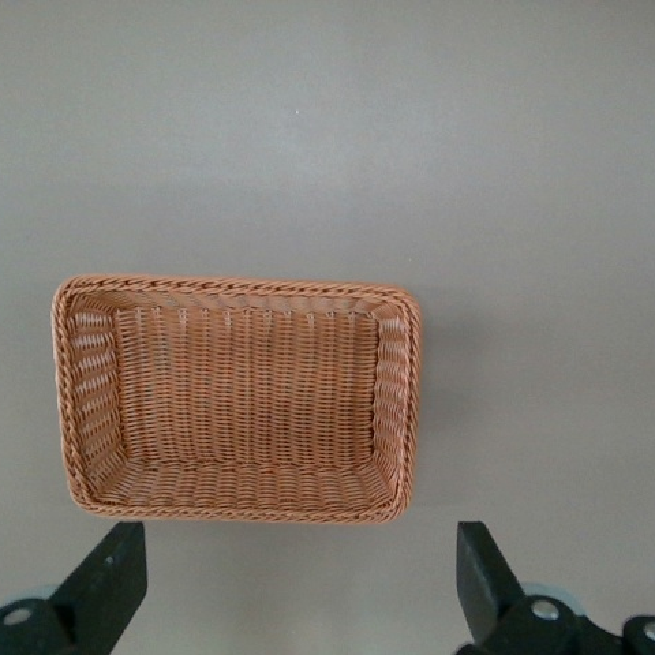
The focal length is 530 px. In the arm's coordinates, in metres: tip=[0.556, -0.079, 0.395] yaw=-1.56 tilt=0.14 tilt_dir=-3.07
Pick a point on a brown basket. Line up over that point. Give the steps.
Brown basket: pixel (236, 287)
Where the gripper would land: (321, 309)
Offset right in the picture: about -0.076 m
Offset up in the picture: about 0.031 m
Picture right, in the arm's axes = (cos(yaw), sin(yaw)) = (cos(-1.56), sin(-1.56)) = (0.011, -1.000)
Picture up, in the arm's axes = (-sin(yaw), cos(yaw)) = (1.000, 0.011)
Move = offset right * picture right + offset up * picture up = -0.076 * (0.011, -1.000) + 0.031 * (1.000, 0.011) = (0.030, 0.076) m
New position = tip + move = (0.556, -0.079) + (0.030, 0.076) = (0.586, -0.003) m
Length of the move = sqrt(0.030^2 + 0.076^2) = 0.082 m
Lined up before moving (within 0.02 m)? 0.082 >= 0.02, so no
